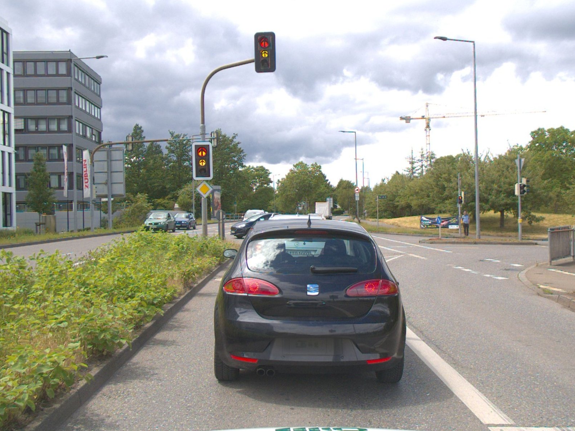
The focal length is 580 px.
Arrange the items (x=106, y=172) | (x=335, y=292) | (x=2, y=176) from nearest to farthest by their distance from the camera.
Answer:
(x=335, y=292) → (x=106, y=172) → (x=2, y=176)

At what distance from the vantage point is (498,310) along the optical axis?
951 centimetres

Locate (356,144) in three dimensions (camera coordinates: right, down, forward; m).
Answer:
(7.92, -7.73, 66.58)

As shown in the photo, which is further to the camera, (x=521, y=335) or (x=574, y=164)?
(x=574, y=164)

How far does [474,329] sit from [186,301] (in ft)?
15.0

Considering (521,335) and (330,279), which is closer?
(330,279)

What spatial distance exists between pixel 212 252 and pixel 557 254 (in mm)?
10055

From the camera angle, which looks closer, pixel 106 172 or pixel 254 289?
pixel 254 289

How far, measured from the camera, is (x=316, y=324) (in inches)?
185

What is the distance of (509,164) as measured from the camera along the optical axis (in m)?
46.9

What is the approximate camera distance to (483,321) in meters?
8.47

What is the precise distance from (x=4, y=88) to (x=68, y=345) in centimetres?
5406

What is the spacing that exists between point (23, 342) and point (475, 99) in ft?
96.8

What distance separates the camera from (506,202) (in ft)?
147

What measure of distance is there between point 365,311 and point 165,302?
399 centimetres

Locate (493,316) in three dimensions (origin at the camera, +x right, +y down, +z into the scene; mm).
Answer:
(3150, 1471, 8908)

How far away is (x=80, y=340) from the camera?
208 inches

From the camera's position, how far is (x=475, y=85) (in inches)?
1226

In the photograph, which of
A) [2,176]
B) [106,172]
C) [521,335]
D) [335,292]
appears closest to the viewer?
[335,292]

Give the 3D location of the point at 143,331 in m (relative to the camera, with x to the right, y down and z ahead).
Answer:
(-1.66, 1.27, 6.73)

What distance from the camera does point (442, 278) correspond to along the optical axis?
14206 mm

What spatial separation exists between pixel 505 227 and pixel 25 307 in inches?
1807

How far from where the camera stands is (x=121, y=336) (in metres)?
5.70
